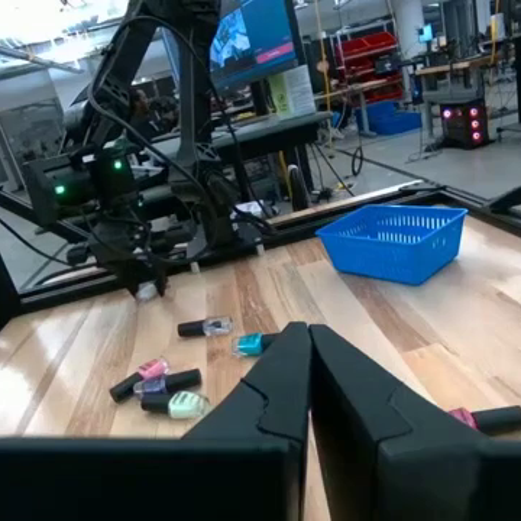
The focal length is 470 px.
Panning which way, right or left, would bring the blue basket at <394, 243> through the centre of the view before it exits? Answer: right
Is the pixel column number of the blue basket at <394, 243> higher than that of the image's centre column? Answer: yes
